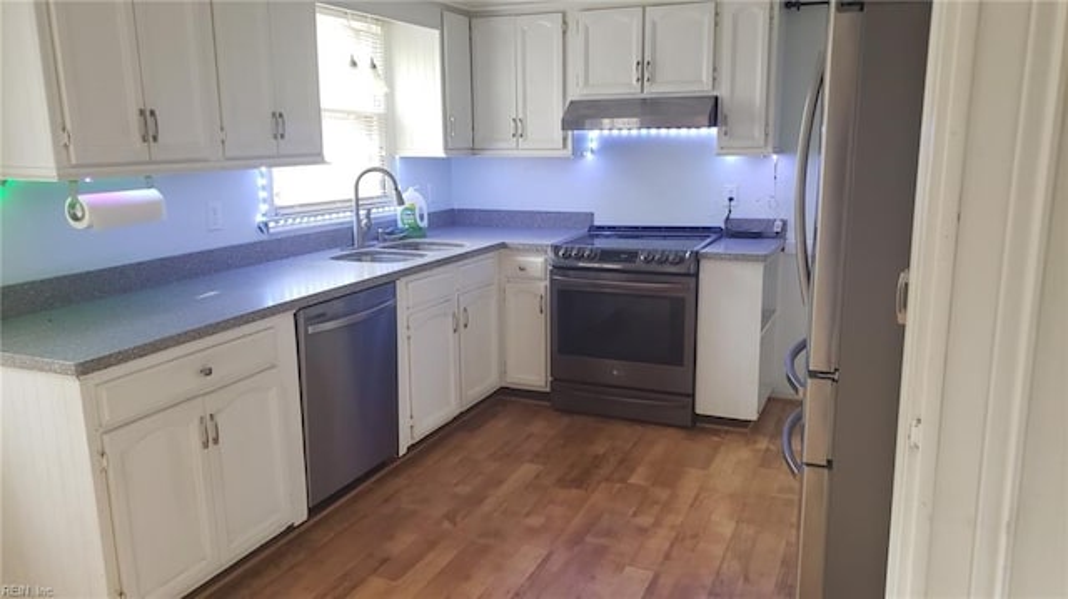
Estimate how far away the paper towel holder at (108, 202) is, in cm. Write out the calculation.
Endpoints: (63, 206), (164, 200)
Actual size ≈ 31.4 cm
Size in the image = √((164 - 63)² + (206 - 200)²) = 101 px
Focal length ≈ 770 px
Depth = focal length × actual size / size in the image = 770 × 31.4 / 101 = 239.4 cm
